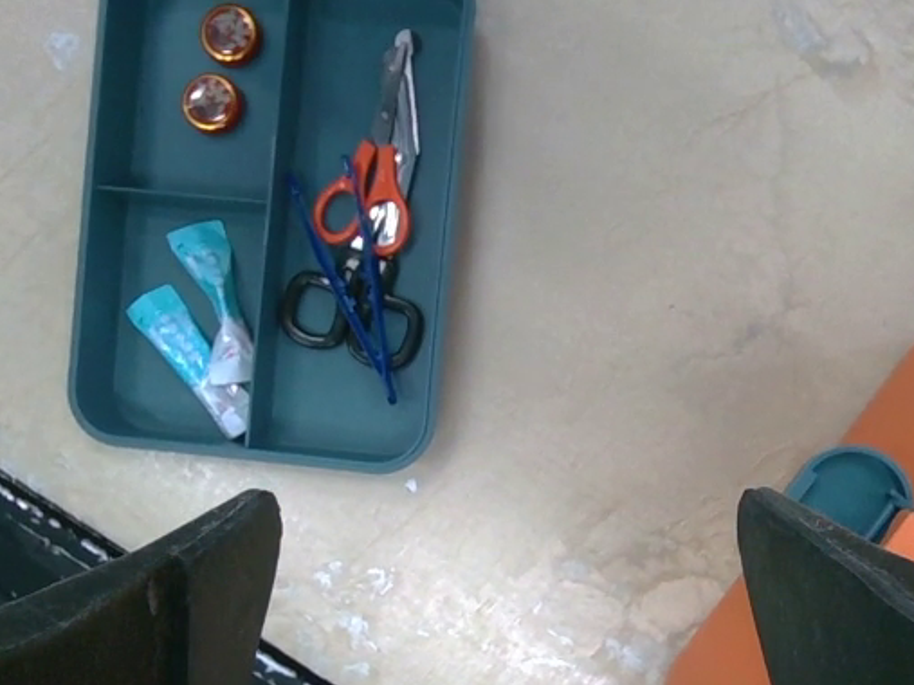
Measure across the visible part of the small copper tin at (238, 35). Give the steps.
Real size: about 2.6 cm
Edge pixels: (201, 35), (260, 35)
Size in pixels = 260 - 201 = 59 px
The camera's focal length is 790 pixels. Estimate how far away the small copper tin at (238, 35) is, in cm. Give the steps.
Depth = focal length * real size / size in pixels = 790 * 2.6 / 59 = 34.8 cm
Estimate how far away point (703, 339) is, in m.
0.344
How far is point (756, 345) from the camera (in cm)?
34.3
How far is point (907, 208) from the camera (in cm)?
33.9
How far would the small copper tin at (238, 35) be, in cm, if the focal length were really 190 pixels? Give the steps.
Depth = focal length * real size / size in pixels = 190 * 2.6 / 59 = 8.4 cm
